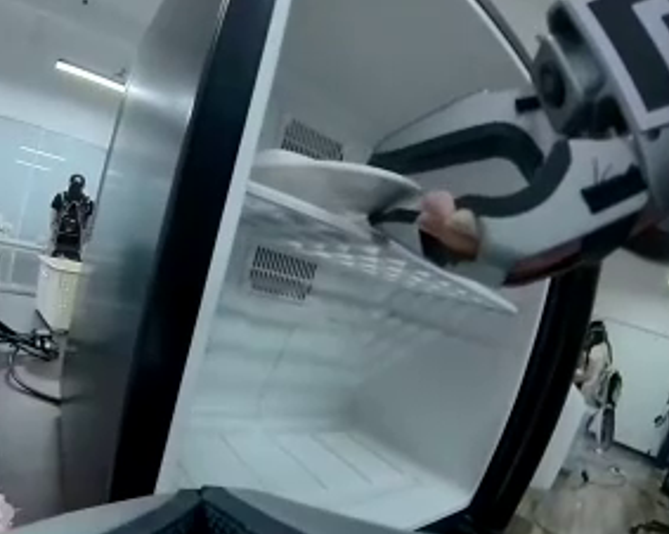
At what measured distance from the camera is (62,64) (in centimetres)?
307.3

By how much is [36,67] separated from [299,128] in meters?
4.599

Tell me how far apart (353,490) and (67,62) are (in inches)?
189.08

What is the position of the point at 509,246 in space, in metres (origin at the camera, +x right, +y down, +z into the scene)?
(0.081, -0.010, 0.172)

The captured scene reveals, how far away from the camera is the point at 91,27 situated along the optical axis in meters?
3.145

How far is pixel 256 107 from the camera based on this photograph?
0.137 metres

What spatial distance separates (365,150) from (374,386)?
314 millimetres

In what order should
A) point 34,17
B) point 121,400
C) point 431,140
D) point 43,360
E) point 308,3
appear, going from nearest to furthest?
point 121,400, point 431,140, point 308,3, point 43,360, point 34,17

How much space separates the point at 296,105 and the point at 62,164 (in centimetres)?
428.3

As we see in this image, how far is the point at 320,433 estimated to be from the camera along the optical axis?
0.420 meters

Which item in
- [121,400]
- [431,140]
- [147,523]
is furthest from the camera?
[431,140]

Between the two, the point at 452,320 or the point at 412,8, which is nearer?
the point at 412,8

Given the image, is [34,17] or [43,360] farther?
[34,17]

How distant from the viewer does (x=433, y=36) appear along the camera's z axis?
0.290 m

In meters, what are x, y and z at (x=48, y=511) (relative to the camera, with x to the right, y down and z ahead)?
(-0.218, 0.201, 0.184)

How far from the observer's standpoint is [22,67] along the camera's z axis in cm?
279.1

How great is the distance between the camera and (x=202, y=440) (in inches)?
11.61

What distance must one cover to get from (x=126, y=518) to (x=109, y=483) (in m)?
0.060

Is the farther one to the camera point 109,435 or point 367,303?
point 367,303

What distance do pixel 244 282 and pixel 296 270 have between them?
0.072 metres

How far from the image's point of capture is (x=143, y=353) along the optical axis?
0.113 m

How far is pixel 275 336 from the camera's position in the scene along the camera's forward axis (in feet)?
1.349

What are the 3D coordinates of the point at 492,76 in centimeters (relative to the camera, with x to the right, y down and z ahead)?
(15.2, -17.2, 32.7)
